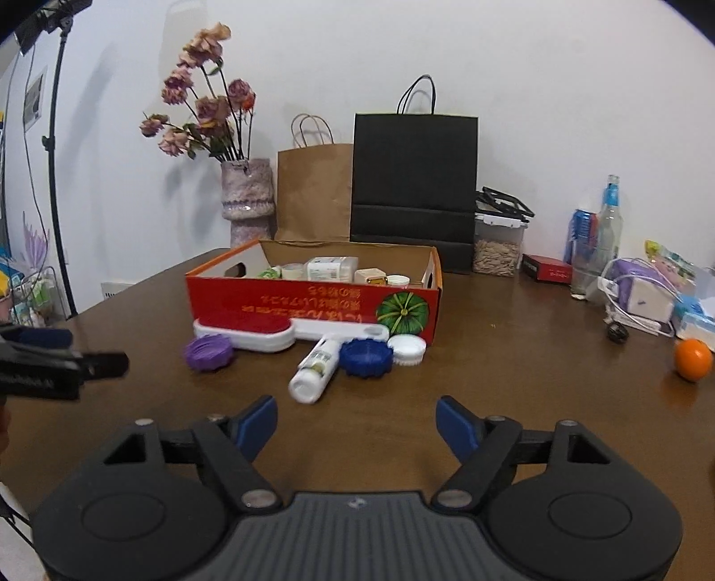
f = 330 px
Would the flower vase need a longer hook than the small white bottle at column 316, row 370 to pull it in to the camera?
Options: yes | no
yes

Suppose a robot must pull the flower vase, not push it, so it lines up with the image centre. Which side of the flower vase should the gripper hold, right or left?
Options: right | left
right

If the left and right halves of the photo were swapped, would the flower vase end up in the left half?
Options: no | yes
no

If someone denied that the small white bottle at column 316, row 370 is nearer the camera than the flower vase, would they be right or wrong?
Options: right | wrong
wrong

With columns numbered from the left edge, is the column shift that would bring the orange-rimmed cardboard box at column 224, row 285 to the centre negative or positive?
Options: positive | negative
positive

